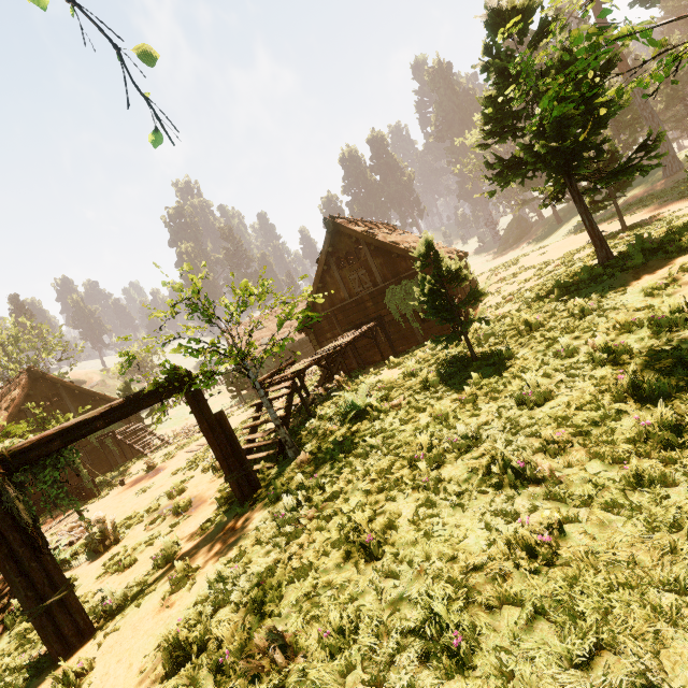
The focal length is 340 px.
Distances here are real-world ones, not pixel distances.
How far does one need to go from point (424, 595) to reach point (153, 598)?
5255 mm

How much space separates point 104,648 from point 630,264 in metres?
13.5

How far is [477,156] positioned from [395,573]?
291ft

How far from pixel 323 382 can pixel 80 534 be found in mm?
10976

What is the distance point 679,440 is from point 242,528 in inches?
282

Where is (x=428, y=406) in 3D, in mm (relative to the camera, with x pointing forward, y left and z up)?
(7914, -1941, -1447)

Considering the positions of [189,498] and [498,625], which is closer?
[498,625]

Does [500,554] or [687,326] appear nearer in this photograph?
[500,554]

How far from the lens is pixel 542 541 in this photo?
12.3ft

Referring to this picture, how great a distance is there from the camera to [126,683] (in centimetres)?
448

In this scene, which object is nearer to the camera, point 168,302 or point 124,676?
point 124,676

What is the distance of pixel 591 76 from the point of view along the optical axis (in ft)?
28.5

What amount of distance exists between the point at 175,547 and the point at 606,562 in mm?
7704

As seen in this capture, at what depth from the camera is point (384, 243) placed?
663 inches

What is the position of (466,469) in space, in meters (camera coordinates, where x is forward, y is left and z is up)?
(5.41, -1.92, -1.97)

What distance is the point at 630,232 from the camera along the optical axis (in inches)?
693

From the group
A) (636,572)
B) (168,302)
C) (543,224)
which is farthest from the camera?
(543,224)

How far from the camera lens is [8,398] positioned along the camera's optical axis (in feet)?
66.6

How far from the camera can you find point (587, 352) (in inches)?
270

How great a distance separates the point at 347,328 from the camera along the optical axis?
18.0 meters

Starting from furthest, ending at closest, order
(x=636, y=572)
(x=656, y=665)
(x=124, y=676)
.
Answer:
(x=124, y=676)
(x=636, y=572)
(x=656, y=665)

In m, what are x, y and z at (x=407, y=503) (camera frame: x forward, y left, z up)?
(5.22, -0.97, -2.42)

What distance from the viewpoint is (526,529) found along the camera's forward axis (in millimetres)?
3877
